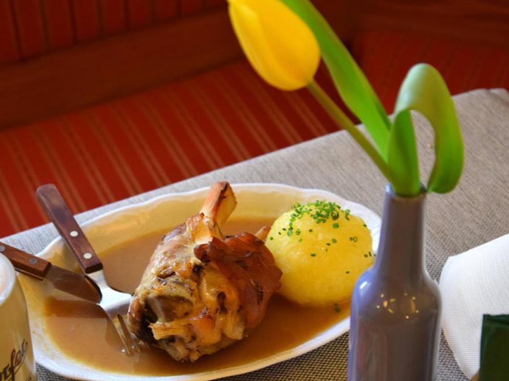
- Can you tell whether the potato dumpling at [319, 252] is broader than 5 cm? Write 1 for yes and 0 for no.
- 1
